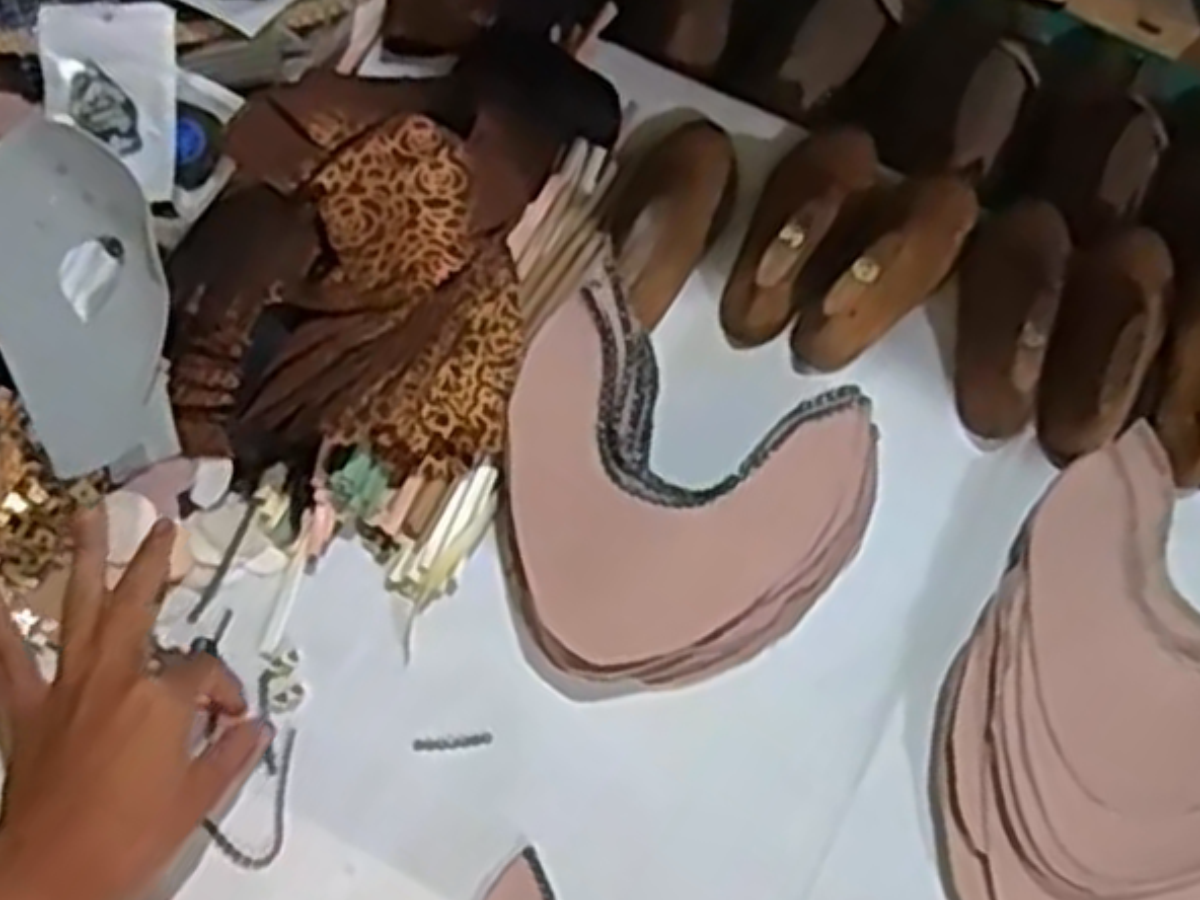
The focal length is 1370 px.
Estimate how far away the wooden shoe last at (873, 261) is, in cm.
72.3
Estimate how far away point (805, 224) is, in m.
0.704
